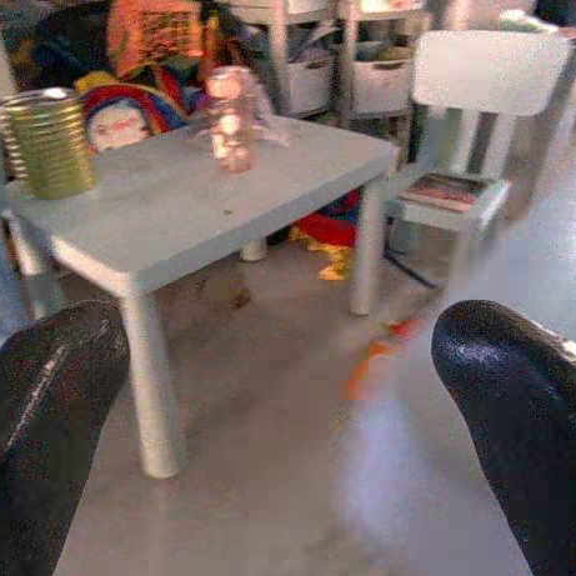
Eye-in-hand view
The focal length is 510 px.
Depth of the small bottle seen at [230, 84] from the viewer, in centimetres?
about 91.0 centimetres

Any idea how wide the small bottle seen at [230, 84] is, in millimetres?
about 75 millimetres

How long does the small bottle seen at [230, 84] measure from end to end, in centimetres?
about 18.5 centimetres

